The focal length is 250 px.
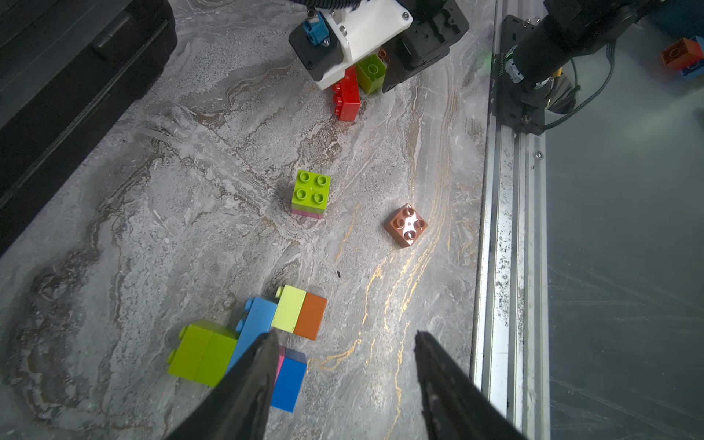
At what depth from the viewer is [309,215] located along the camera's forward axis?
9.77 inches

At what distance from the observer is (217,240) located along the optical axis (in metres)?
0.23

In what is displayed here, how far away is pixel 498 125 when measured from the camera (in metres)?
0.34

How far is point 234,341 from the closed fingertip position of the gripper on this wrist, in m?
0.13

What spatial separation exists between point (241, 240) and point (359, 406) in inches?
7.05

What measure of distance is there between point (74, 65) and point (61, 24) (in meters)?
0.03

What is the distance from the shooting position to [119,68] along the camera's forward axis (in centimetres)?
21.1

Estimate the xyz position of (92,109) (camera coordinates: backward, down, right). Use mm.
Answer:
(-204, -77, -211)

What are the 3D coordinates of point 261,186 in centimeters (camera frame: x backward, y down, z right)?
(-25.3, -2.1, -8.7)

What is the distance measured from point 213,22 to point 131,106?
130mm

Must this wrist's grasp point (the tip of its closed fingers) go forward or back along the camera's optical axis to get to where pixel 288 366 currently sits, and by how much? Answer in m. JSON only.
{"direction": "forward", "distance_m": 0.096}

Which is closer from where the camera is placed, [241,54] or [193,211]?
[193,211]

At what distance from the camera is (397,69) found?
24.3 centimetres

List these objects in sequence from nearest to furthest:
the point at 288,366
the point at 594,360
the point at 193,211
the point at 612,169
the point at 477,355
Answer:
the point at 288,366, the point at 193,211, the point at 477,355, the point at 594,360, the point at 612,169

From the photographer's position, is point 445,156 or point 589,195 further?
point 589,195

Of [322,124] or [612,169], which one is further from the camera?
[612,169]

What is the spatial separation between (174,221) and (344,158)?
0.586 feet

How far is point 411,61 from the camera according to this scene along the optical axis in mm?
233

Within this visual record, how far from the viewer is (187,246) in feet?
0.74

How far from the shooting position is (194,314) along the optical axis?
0.702 ft

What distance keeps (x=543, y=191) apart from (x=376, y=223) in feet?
0.78

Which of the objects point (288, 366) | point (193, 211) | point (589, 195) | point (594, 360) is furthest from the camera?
point (589, 195)

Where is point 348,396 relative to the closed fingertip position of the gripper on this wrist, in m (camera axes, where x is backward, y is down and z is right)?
(-0.128, 0.109, 0.002)

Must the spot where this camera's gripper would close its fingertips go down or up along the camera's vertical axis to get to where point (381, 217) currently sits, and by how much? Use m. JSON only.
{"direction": "up", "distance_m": 0.041}

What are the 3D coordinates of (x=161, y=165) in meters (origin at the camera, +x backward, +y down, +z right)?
(-0.239, -0.038, -0.179)

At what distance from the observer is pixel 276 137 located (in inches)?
10.63

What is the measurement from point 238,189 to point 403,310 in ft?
0.67
